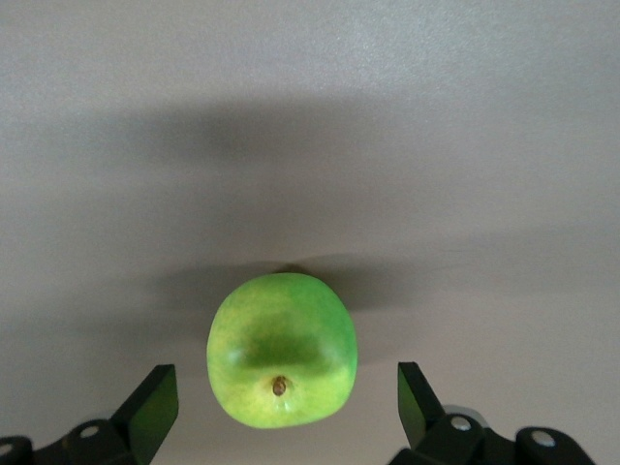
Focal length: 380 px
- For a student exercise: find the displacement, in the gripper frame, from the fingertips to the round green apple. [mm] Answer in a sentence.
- Relative to the gripper's fingertips, the round green apple is positioned 2 mm to the left, 6 mm up and 11 mm forward.
